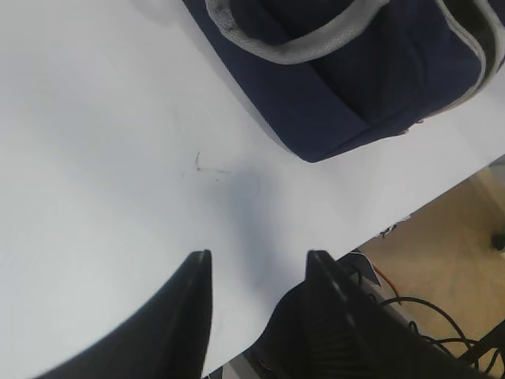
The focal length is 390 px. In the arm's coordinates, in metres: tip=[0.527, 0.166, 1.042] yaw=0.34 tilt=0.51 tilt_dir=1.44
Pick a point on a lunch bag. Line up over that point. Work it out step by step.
Lunch bag: at (355, 79)
Spot straight below the gripper: (189, 235)
Gap right in the image ≈ 0.089 m
Gap up in the image ≈ 0.108 m
Image right, in the arm's axes = (cos(yaw), sin(yaw)) = (cos(0.34), sin(0.34)) = (0.943, 0.333)
Image up, in the arm's axes = (-sin(yaw), cos(yaw)) = (-0.333, 0.943)
Move = gap right * image right + gap up * image up = 0.089 * (0.943, 0.333) + 0.108 * (-0.333, 0.943) = (0.048, 0.131) m
New position = tip + move = (0.527, 0.166) + (0.048, 0.131) = (0.575, 0.297) m
Distance to move = sqrt(0.048^2 + 0.131^2) = 0.140 m
Lined up before moving (within 0.02 m)? 0.140 >= 0.02, so no
